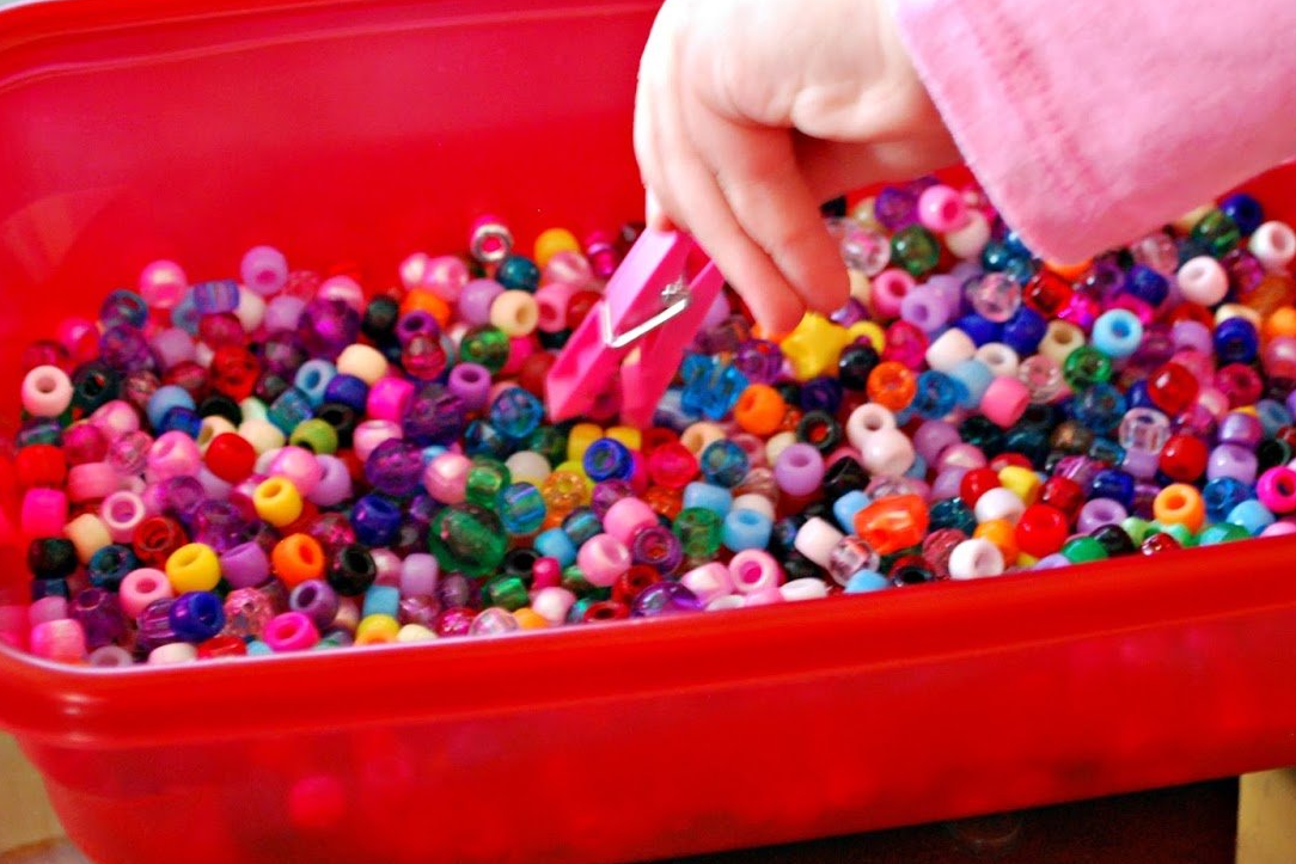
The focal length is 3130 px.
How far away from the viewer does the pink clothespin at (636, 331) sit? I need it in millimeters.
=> 636 mm
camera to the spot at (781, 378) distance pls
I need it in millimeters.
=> 682 mm
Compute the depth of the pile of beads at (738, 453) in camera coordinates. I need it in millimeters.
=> 660 mm
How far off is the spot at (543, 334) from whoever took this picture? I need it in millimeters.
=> 686 mm
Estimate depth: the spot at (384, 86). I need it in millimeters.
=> 657 mm
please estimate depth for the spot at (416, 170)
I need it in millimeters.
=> 677 mm
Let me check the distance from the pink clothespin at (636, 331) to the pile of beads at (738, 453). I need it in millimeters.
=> 41 mm
